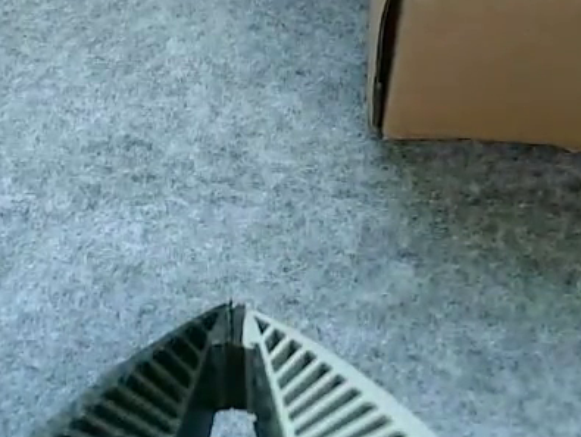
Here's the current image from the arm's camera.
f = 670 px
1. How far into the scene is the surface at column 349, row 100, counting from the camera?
I'd say 7.0 in.
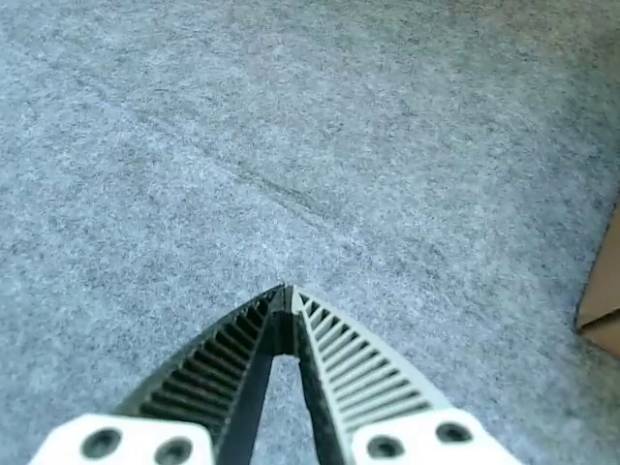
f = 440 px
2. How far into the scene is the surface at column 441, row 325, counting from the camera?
I'd say 6.7 in.
